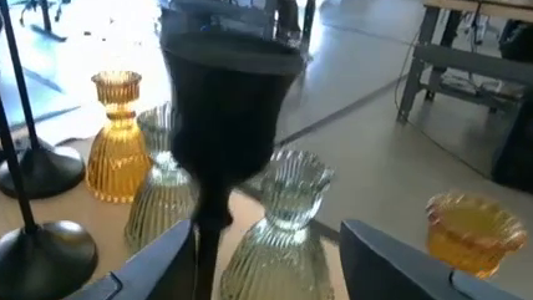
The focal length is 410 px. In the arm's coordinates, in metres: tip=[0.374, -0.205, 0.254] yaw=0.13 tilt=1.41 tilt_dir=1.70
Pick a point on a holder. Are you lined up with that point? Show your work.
Holder: pixel (221, 113)
Going straight down, the gripper lands: below the image
Error right in the image ≈ -0.015 m
Error up in the image ≈ -0.003 m
Image right, in the arm's axes = (cos(yaw), sin(yaw)) = (cos(0.13), sin(0.13)) = (0.992, 0.130)
Image up, in the arm's axes = (-sin(yaw), cos(yaw)) = (-0.130, 0.992)
Move = error right × image right + error up × image up = -0.015 × (0.992, 0.130) + (-0.003) × (-0.130, 0.992) = (-0.014, -0.005) m
New position = tip + move = (0.374, -0.205) + (-0.014, -0.005) = (0.360, -0.210) m
Length of the move = √((-0.014)² + (-0.005)²) = 0.015 m
Lined up (within 0.02 m)? 0.015 < 0.02, so yes
